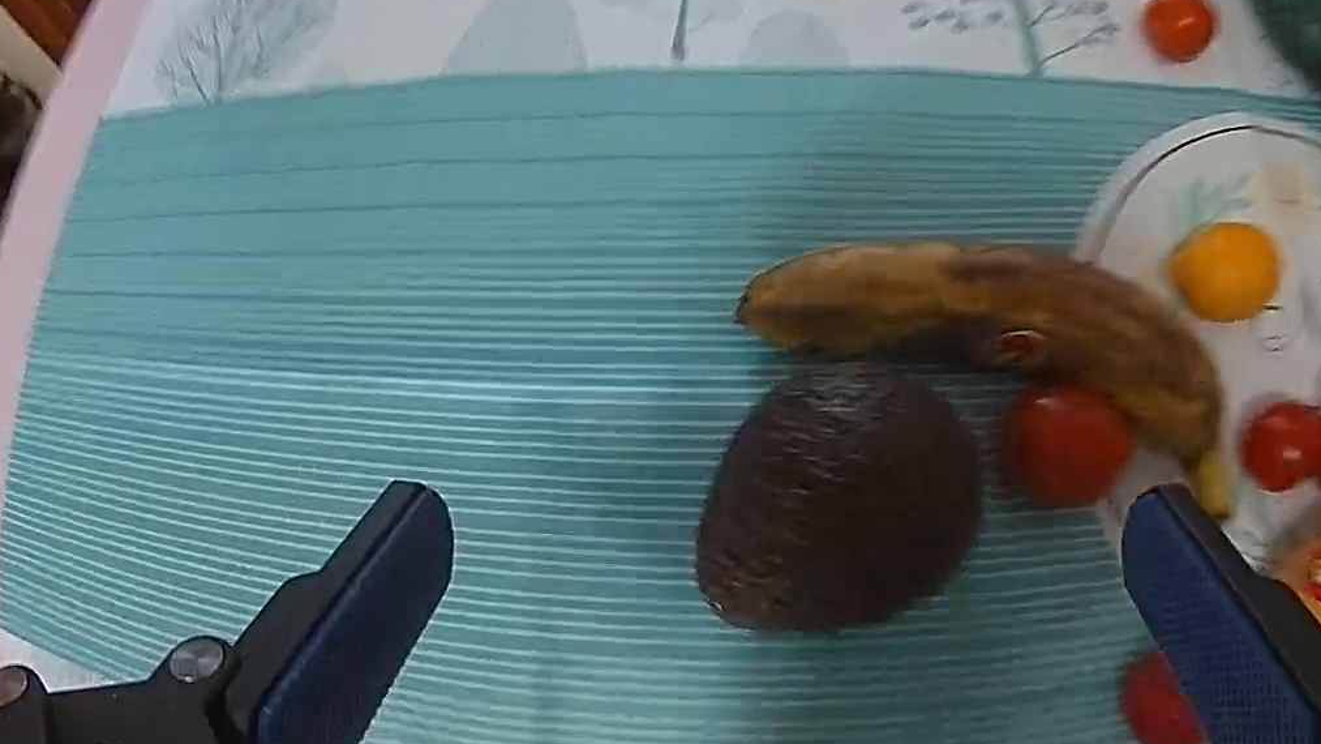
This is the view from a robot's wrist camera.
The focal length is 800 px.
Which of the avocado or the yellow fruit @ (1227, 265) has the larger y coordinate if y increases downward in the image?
the avocado
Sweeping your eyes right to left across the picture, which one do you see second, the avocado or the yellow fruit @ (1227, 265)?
the avocado
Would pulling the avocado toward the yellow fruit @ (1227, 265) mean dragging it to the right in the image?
yes
